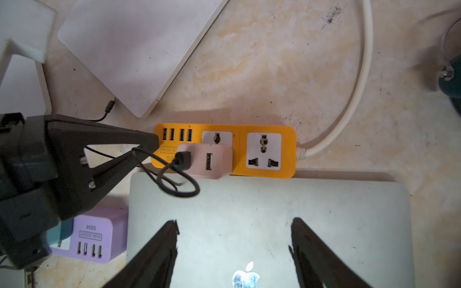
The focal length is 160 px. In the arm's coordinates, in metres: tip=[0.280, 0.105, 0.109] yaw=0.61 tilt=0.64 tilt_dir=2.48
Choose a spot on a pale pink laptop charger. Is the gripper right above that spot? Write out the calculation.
Pale pink laptop charger: pixel (207, 160)
Spot straight below the gripper: (249, 203)
Error right in the picture ≈ -0.025 m
Error up in the picture ≈ 0.041 m
Picture right, in the arm's axes = (cos(yaw), sin(yaw)) = (cos(0.61), sin(0.61)) = (0.820, 0.573)
Picture up, in the arm's axes = (-sin(yaw), cos(yaw)) = (-0.573, 0.820)
Move = error right × picture right + error up × picture up = -0.025 × (0.820, 0.573) + 0.041 × (-0.573, 0.820) = (-0.044, 0.019) m
Goal = tip + move = (0.280, 0.105) + (-0.044, 0.019) = (0.236, 0.124) m
Distance to move = √((-0.044)² + 0.019²) = 0.048 m
Lined up (within 0.02 m)? 0.048 ≥ 0.02, so no
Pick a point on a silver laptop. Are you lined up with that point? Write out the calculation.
Silver laptop: pixel (274, 199)
Spot straight below the gripper: (249, 203)
Error right in the picture ≈ 0.026 m
Error up in the picture ≈ 0.005 m
Picture right, in the arm's axes = (cos(yaw), sin(yaw)) = (cos(0.61), sin(0.61)) = (0.820, 0.573)
Picture up, in the arm's axes = (-sin(yaw), cos(yaw)) = (-0.573, 0.820)
Move = error right × picture right + error up × picture up = 0.026 × (0.820, 0.573) + 0.005 × (-0.573, 0.820) = (0.018, 0.019) m
Goal = tip + move = (0.280, 0.105) + (0.018, 0.019) = (0.298, 0.124) m
Distance to move = √(0.018² + 0.019²) = 0.026 m
Lined up (within 0.02 m)? 0.026 ≥ 0.02, so no
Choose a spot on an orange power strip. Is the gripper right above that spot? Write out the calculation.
Orange power strip: pixel (288, 149)
Spot straight below the gripper: (249, 203)
Error right in the picture ≈ 0.040 m
Error up in the picture ≈ 0.052 m
Picture right, in the arm's axes = (cos(yaw), sin(yaw)) = (cos(0.61), sin(0.61)) = (0.820, 0.573)
Picture up, in the arm's axes = (-sin(yaw), cos(yaw)) = (-0.573, 0.820)
Move = error right × picture right + error up × picture up = 0.040 × (0.820, 0.573) + 0.052 × (-0.573, 0.820) = (0.003, 0.066) m
Goal = tip + move = (0.280, 0.105) + (0.003, 0.066) = (0.283, 0.171) m
Distance to move = √(0.003² + 0.066²) = 0.066 m
Lined up (within 0.02 m)? 0.066 ≥ 0.02, so no
